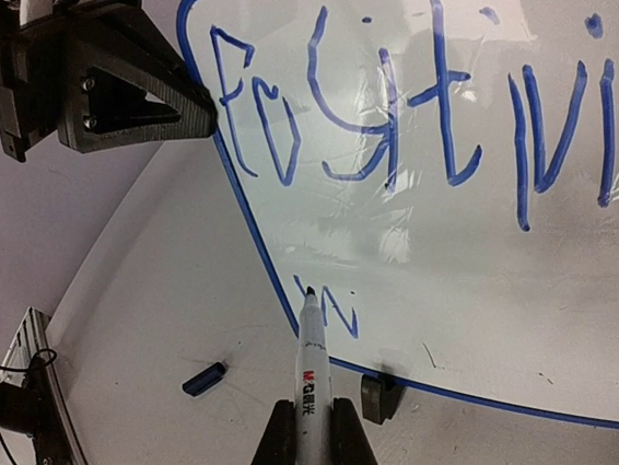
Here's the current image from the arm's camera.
Depth-wise, of the point at x=193, y=14 and the white marker at x=311, y=365, the nearer is the white marker at x=311, y=365.
Of the point at x=425, y=253 and the point at x=229, y=269, nearest the camera position is the point at x=425, y=253.
Of the point at x=305, y=452 and the point at x=288, y=47, the more distant from the viewpoint is the point at x=288, y=47.
The actual distance between the point at x=288, y=47 and the white marker at x=311, y=365 is close to 10 centimetres.
Comparing how far the point at x=556, y=231 and the point at x=466, y=363 are from the camera, the nearer is the point at x=556, y=231.
The estimated distance from the point at x=229, y=269 to the point at x=305, y=452 is 27 centimetres.
A string stretched from the point at x=556, y=231 to the point at x=466, y=363 would measure 8 centimetres.
